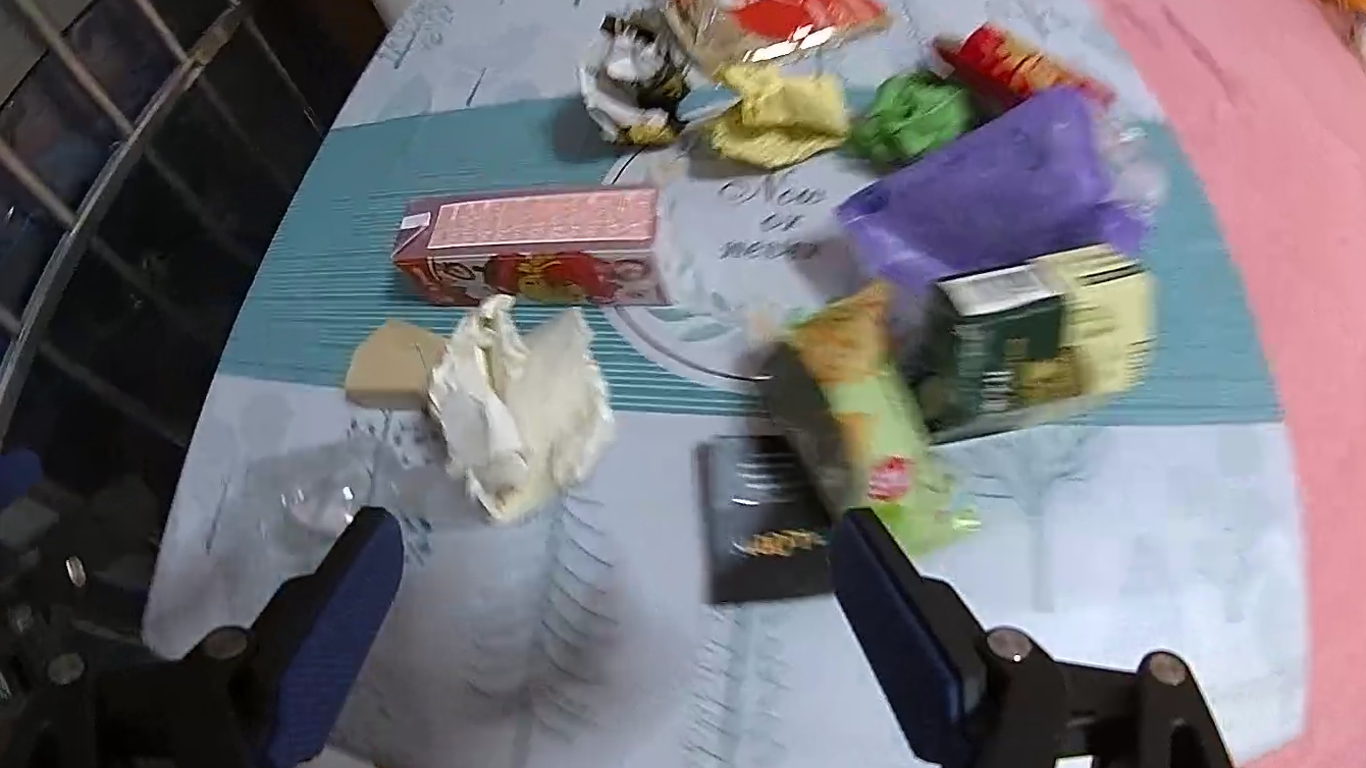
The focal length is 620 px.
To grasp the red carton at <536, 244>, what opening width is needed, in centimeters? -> Roughly 5.3cm.
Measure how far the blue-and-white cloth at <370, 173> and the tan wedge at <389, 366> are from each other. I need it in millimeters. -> 193mm or so.
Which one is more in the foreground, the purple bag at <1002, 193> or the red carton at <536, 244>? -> The closer one is the purple bag.
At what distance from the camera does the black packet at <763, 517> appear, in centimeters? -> 24.4cm, roughly.
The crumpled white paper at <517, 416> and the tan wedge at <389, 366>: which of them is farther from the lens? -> I think the tan wedge.
